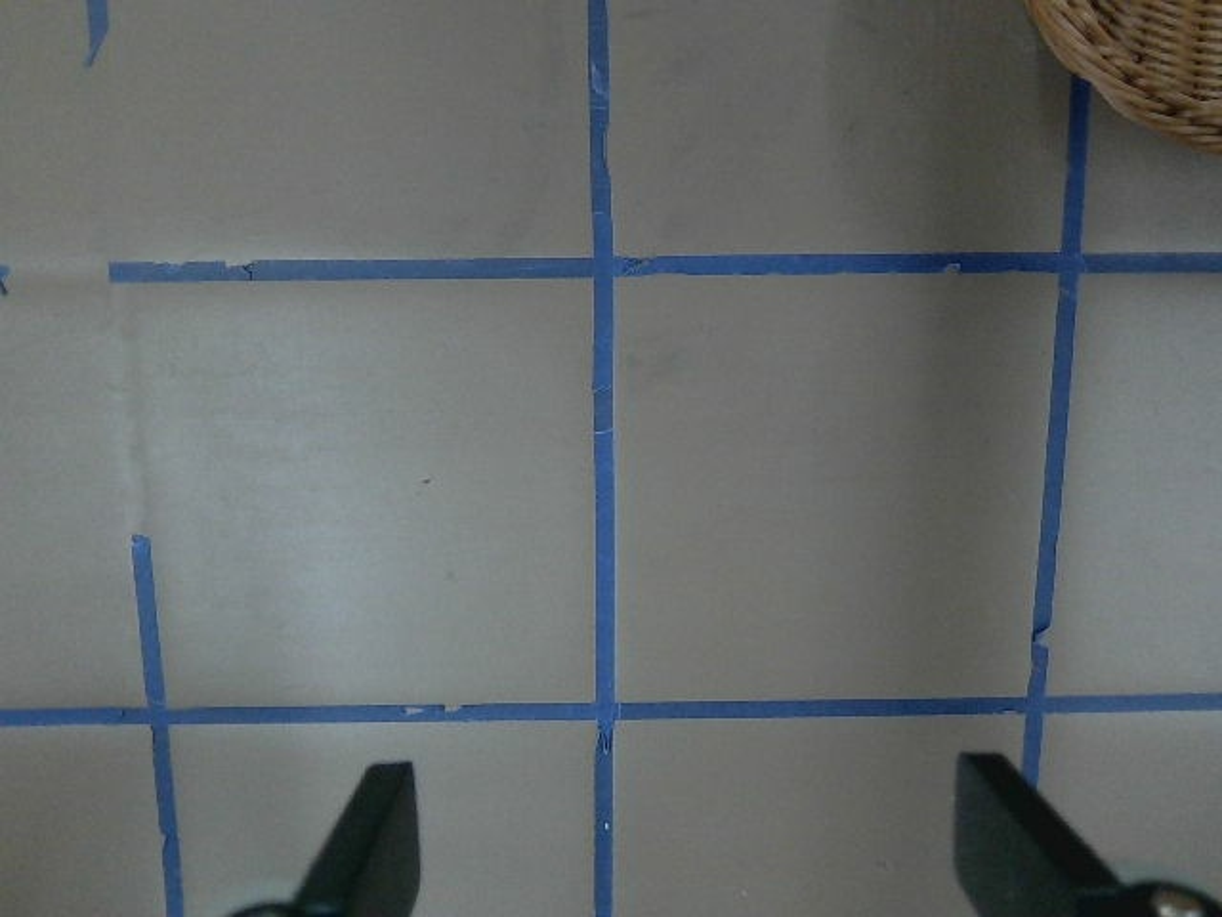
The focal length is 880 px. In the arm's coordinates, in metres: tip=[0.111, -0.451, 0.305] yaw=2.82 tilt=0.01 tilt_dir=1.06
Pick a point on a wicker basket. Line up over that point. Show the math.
Wicker basket: pixel (1165, 33)
Where the gripper would land: (641, 509)
Offset right in the image: about 0.255 m
Offset up in the image: about 0.230 m
Image right, in the arm's axes = (cos(yaw), sin(yaw)) = (cos(2.82), sin(2.82)) = (-0.949, 0.316)
Image up, in the arm's axes = (-sin(yaw), cos(yaw)) = (-0.316, -0.949)
Move = offset right * image right + offset up * image up = 0.255 * (-0.949, 0.316) + 0.230 * (-0.316, -0.949) = (-0.315, -0.138) m
New position = tip + move = (0.111, -0.451) + (-0.315, -0.138) = (-0.204, -0.589) m
Distance to move = sqrt((-0.315)^2 + (-0.138)^2) = 0.344 m
Lined up already (within 0.02 m)? 0.344 >= 0.02, so no
